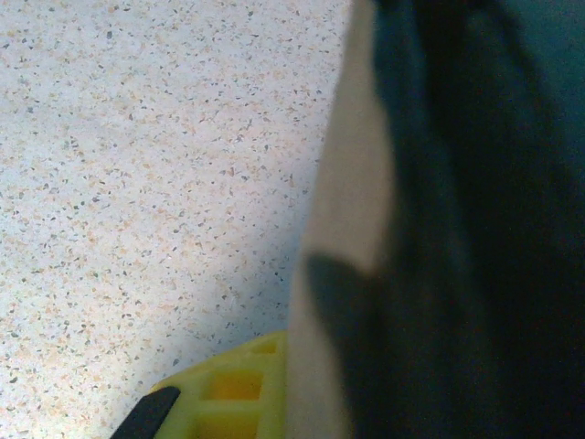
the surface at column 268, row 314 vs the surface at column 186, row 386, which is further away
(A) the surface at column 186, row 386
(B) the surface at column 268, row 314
(B)

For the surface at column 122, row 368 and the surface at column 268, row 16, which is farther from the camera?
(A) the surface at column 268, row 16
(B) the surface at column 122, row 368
(A)

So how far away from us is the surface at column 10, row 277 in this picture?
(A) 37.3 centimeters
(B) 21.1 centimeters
(B)

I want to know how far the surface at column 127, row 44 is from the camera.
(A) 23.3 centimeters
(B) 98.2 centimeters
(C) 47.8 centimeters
(A)

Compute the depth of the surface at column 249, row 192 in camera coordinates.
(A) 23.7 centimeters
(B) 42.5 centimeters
(A)

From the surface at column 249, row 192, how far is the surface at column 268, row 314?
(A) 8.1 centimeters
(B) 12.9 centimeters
(A)

